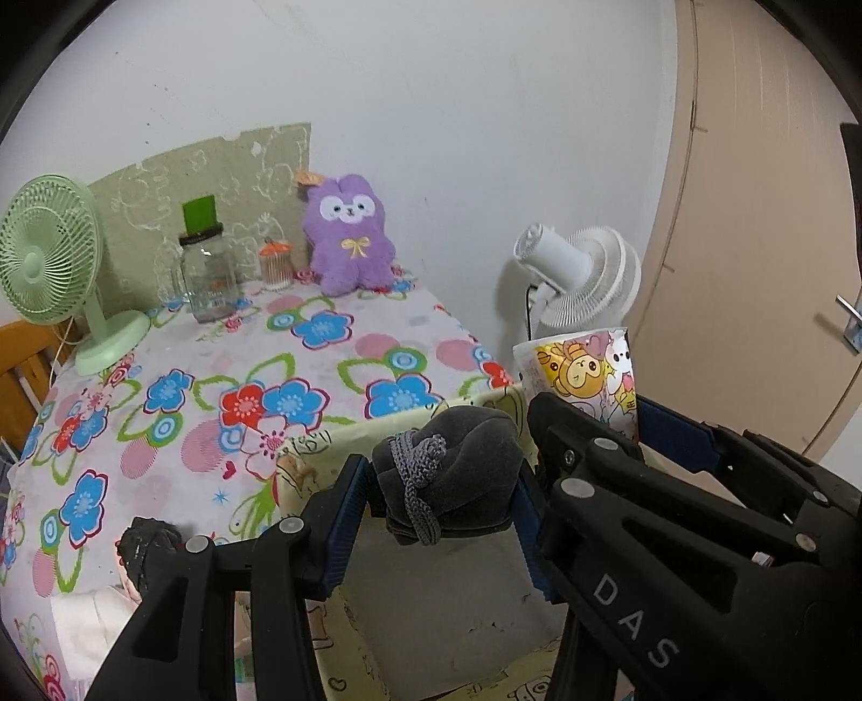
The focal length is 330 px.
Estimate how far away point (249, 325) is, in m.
0.414
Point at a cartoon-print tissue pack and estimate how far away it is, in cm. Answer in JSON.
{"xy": [585, 366], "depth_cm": 11.5}
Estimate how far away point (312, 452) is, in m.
0.155
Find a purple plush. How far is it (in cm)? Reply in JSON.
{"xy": [342, 225], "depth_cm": 45.8}
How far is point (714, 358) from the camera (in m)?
0.758
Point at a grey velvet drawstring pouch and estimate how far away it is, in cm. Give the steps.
Position in the image: (447, 478)
Endpoints: (381, 491), (523, 457)
Size in the image = sqrt((523 - 381)^2 + (491 - 457)^2) = 146 px
Real size: about 4.7 cm
Depth = focal length * real size / size in the image = 330 * 4.7 / 146 = 10.6 cm
